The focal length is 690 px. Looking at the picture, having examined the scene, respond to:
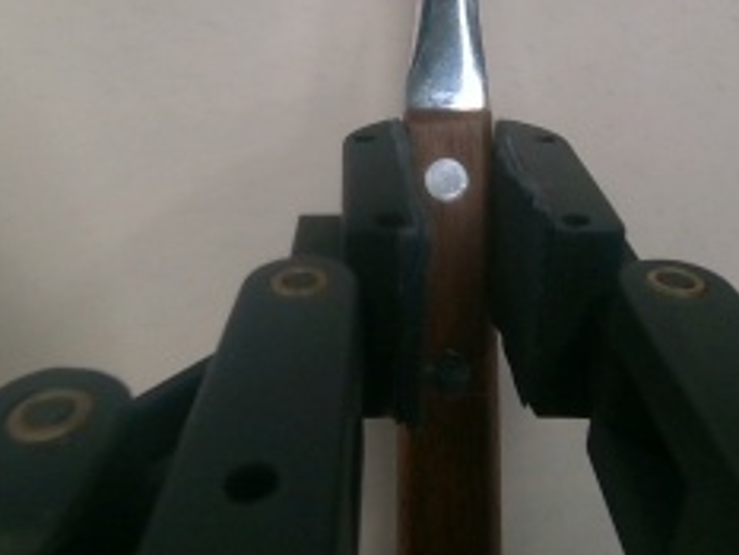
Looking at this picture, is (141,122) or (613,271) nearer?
(613,271)

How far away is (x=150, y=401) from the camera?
0.236ft

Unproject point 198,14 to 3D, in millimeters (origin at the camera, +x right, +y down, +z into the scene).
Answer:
(-30, -47, 121)

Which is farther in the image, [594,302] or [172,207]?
[172,207]

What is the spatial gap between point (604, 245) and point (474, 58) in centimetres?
3.7

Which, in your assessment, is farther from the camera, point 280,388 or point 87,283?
point 87,283

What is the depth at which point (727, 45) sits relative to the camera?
0.422 feet

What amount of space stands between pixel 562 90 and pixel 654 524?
8.1 centimetres

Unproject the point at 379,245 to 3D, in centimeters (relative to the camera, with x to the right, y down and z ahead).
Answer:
(0.1, -0.4, 8.1)

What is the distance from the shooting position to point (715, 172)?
0.416ft

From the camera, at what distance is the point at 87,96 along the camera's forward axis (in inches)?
4.67

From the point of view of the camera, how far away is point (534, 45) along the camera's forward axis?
0.125 meters

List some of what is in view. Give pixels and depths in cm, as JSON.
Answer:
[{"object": "brown wooden handle", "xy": [451, 391], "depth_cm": 9.8}]

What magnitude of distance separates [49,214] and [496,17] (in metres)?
0.086

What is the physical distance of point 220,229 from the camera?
4.68 inches

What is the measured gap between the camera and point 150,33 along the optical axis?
0.120 meters

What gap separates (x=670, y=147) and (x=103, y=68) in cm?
10.4

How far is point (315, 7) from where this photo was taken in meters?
0.122
